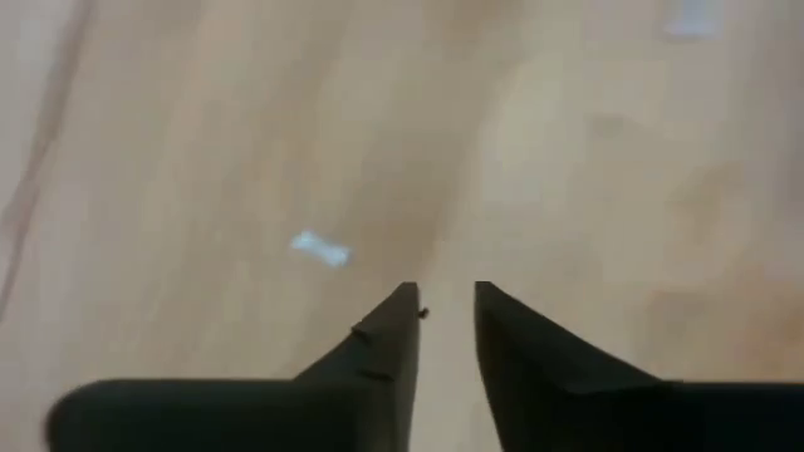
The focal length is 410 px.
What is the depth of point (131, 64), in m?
0.19
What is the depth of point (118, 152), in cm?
19.5
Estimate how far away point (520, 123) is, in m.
0.20
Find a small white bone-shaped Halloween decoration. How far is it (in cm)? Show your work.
Pixel: (319, 249)
Edge pixels: (295, 235), (349, 262)
Apparent size = sqrt((349 - 295)^2 + (262 - 235)^2) = 60 px
Physical size: about 3.0 cm
Depth = focal length * physical size / apparent size = 410 * 3.0 / 60 = 20.5 cm
